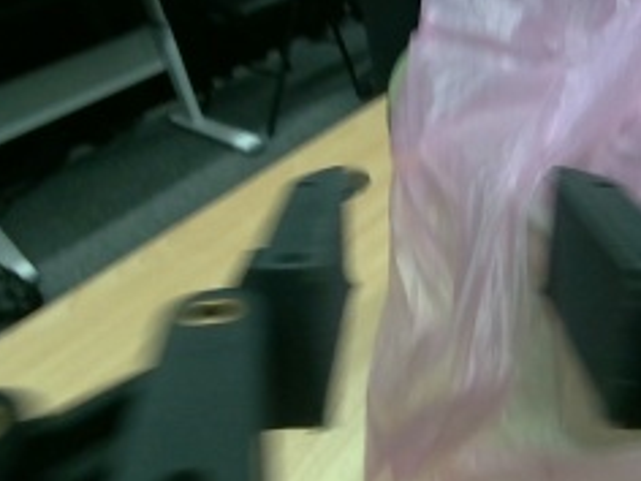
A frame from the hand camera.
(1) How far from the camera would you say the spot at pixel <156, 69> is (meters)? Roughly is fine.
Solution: It's roughly 2.08m from the lens.
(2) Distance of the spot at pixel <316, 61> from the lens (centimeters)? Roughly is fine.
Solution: I'd say 256cm.
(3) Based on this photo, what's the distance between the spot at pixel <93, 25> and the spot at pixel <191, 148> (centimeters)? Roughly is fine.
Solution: Straight line: 49cm.
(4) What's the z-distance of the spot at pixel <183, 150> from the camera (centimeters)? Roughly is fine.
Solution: Somewhere near 211cm.
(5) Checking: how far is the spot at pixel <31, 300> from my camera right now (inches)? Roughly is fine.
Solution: Estimated at 61in.
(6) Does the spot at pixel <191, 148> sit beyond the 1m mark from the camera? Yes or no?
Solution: yes
